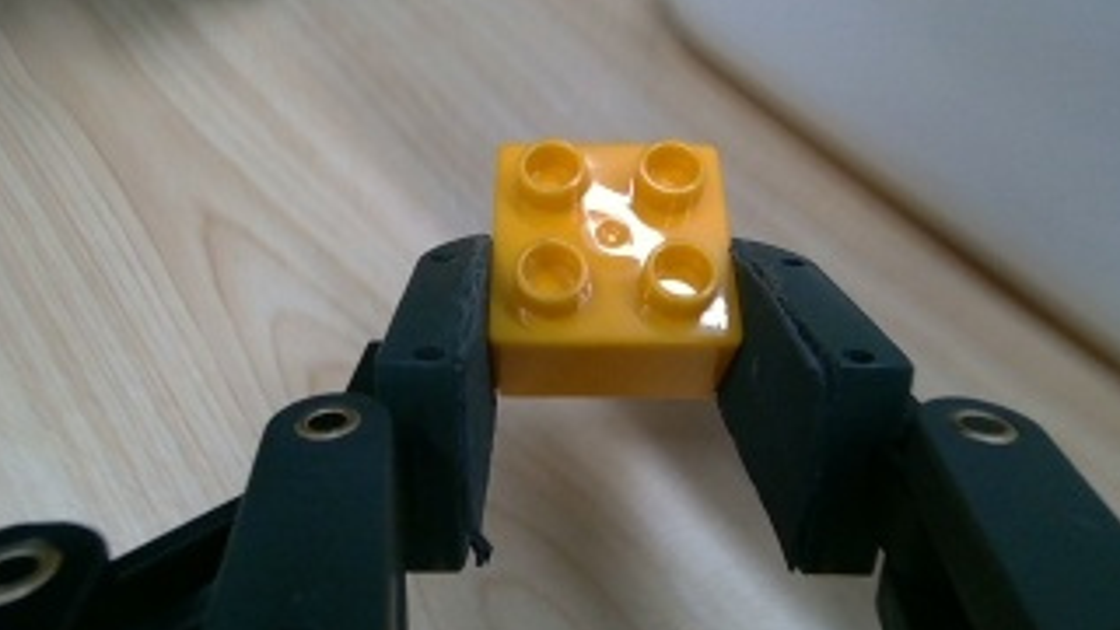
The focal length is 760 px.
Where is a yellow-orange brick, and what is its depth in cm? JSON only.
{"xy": [614, 316], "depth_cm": 9.4}
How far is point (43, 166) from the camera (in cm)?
17.2
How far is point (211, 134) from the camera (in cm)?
17.8
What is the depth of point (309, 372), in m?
0.145
